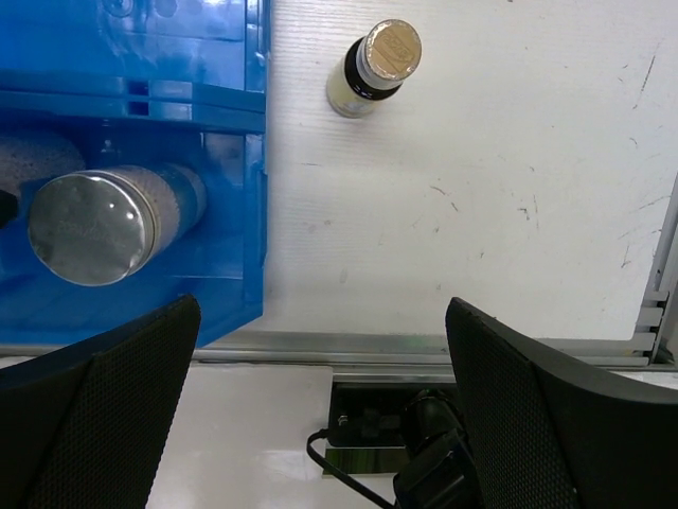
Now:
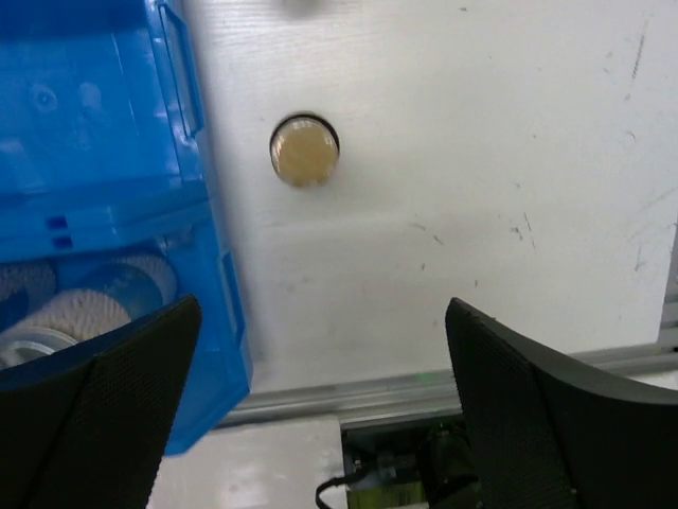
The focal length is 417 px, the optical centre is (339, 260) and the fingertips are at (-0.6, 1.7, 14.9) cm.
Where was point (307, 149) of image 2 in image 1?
[395, 39]
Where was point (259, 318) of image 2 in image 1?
[276, 252]
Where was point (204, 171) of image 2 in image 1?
[266, 88]
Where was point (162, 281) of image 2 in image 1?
[198, 192]
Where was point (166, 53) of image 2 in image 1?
out of view
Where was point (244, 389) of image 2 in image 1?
[258, 308]
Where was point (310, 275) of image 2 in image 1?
[333, 217]
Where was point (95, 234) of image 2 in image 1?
[171, 107]
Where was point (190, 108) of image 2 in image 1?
[262, 29]
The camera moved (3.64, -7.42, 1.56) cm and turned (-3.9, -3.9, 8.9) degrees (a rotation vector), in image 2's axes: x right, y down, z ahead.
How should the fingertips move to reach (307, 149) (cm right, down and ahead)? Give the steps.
Match in image 1: (395, 39)
Lens distortion: small
With the camera's turn undone = (395, 39) rotated by (3.9, 3.9, -8.9) degrees = (388, -10)
Shift in y = -10 - 149 = -159 px
Pixels from centre = -10 - 260 = -270 px
Depth = (focal length * move down - pixels from centre * move ahead) / shift = (417 * (-7.42) - (-270) * 1.56) / (-159) = (-3094.14 - (-421.2)) / (-159) = -2672.94 / (-159) = 16.8 cm
Right of the camera = (x - centre x) * depth / focal length = (307 - 339) * 16.8 / 417 = -1.3 cm
Down from the camera = (y - centre y) * depth / focal length = (149 - 260) * 16.8 / 417 = -4.5 cm
From the fingertips = (right, down, depth) - fingertips = (-1.3, -4.5, 16.8) - (-0.6, 1.7, 14.9) = (-0.7, -6.2, 1.9) cm
Is that point where the fingertips would close? no
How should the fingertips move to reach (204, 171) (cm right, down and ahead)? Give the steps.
Match in image 1: (266, 88)
Lens distortion: small
With the camera's turn undone = (266, 88) rotated by (3.9, 3.9, -8.9) degrees = (265, 68)
Shift in y = 68 - 171 = -103 px
Pixels from centre = 68 - 260 = -192 px
Depth = (focal length * move down - pixels from centre * move ahead) / shift = (417 * (-7.42) - (-192) * 1.56) / (-103) = (-3094.14 - (-299.52)) / (-103) = -2794.62 / (-103) = 27.1 cm
Right of the camera = (x - centre x) * depth / focal length = (204 - 339) * 27.1 / 417 = -8.8 cm
Down from the camera = (y - centre y) * depth / focal length = (171 - 260) * 27.1 / 417 = -5.8 cm
From the fingertips = (right, down, depth) - fingertips = (-8.8, -5.8, 27.1) - (-0.6, 1.7, 14.9) = (-8.2, -7.5, 12.2) cm
Is that point where the fingertips would close? no
